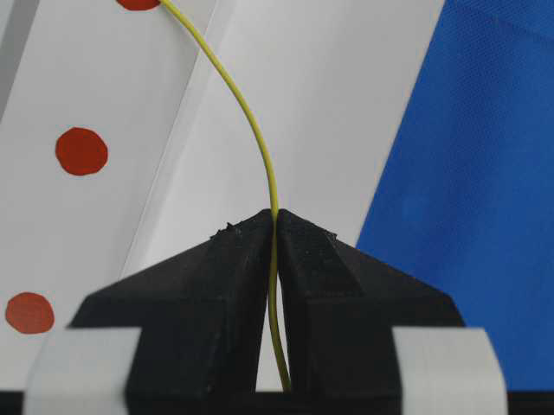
(1) What's the z-distance of the surface at <364, 114> from the camera?
Solution: 21.2 centimetres
(2) Depth estimate for the surface at <260, 227>, please.
Solution: 13.5 centimetres
(3) Range to the surface at <25, 228>?
Solution: 19.1 centimetres
